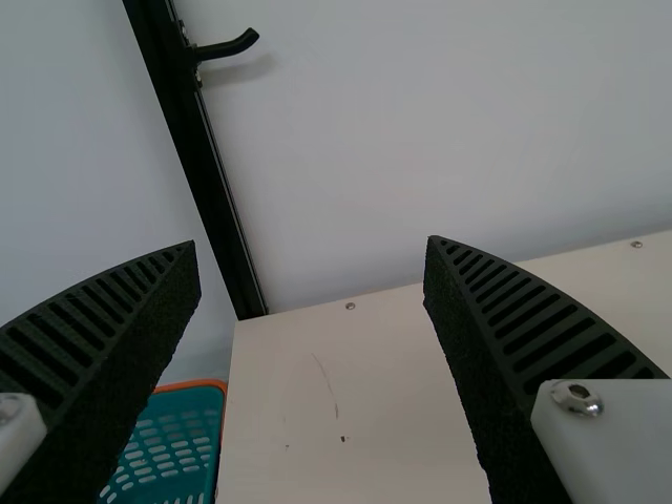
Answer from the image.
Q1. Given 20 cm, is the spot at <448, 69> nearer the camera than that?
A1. no

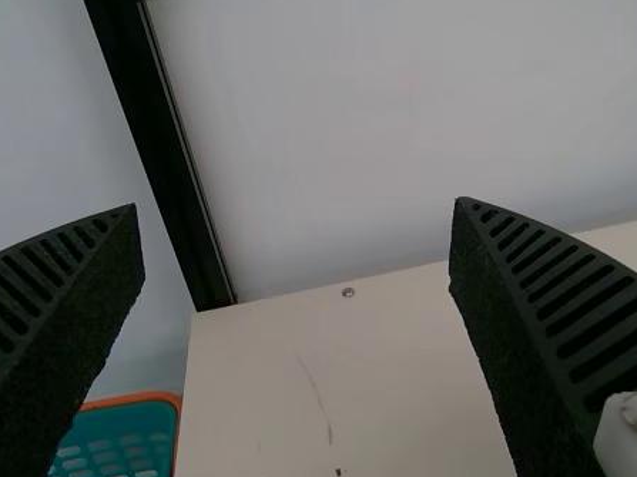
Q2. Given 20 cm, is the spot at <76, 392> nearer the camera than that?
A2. yes

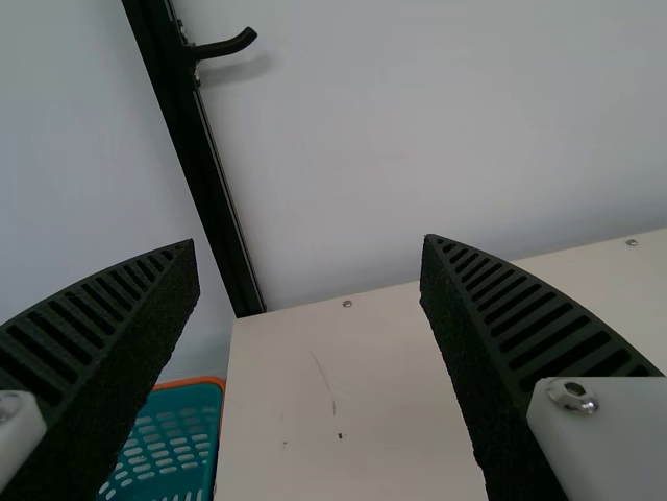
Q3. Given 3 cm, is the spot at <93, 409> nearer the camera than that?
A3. no

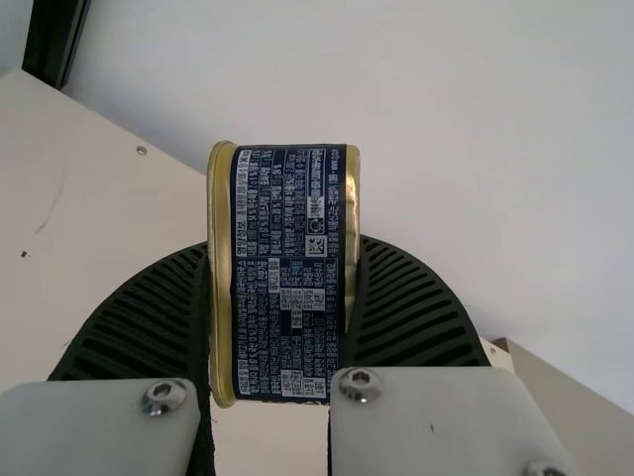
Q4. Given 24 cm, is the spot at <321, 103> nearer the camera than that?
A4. no

